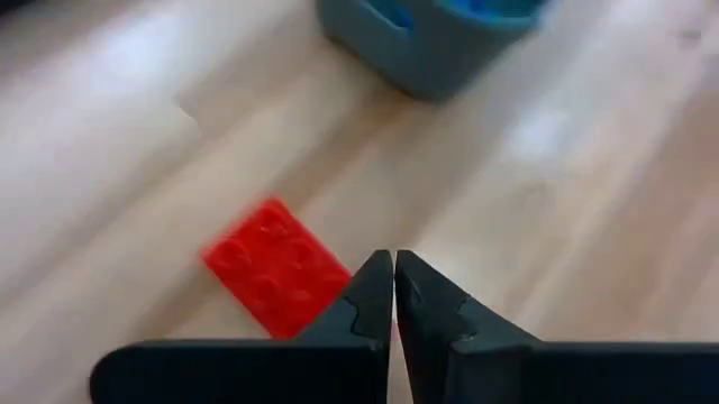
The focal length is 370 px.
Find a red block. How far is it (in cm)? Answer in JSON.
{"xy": [281, 273], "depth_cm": 12.3}
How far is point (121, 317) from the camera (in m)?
0.13
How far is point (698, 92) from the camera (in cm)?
21.4
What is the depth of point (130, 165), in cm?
14.3
